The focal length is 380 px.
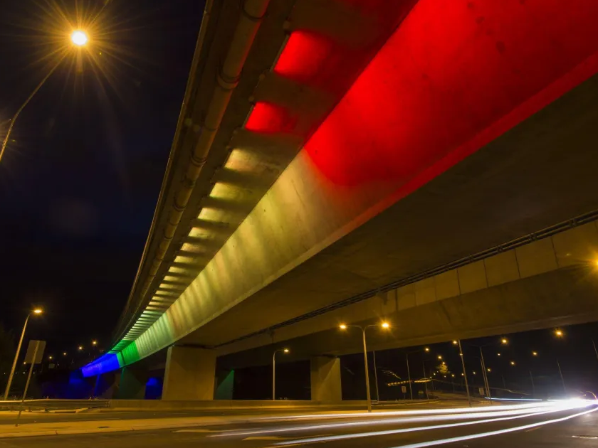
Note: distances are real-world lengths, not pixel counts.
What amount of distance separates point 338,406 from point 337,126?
3635 centimetres

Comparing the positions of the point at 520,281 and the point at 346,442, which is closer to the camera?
the point at 346,442

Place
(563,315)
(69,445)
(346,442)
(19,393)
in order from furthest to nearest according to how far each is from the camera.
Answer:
(19,393) > (563,315) > (346,442) > (69,445)

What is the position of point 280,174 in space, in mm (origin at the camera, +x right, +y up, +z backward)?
(-586, 1498, -11537)

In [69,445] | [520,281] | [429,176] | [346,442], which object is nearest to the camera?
[429,176]

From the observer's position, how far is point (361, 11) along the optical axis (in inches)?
254

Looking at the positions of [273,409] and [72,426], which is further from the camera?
[273,409]

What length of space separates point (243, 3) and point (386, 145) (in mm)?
3819

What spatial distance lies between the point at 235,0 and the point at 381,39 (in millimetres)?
2734

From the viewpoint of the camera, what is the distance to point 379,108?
7728 mm

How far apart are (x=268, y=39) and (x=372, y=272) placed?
824cm

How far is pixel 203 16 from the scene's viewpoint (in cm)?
611

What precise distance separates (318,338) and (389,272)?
74.5ft

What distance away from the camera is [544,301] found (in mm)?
18045

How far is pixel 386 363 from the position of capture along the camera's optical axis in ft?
257

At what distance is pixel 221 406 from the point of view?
30.1 meters

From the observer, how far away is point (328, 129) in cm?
914

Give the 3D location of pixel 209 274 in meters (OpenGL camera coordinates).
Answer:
(-4.83, -2.67, -20.25)

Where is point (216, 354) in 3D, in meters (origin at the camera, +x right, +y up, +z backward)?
(-8.06, -12.50, -36.53)

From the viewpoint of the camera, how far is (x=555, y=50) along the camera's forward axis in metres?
5.34

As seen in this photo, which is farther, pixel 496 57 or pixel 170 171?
pixel 170 171

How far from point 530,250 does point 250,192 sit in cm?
1101

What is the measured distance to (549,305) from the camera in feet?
61.3
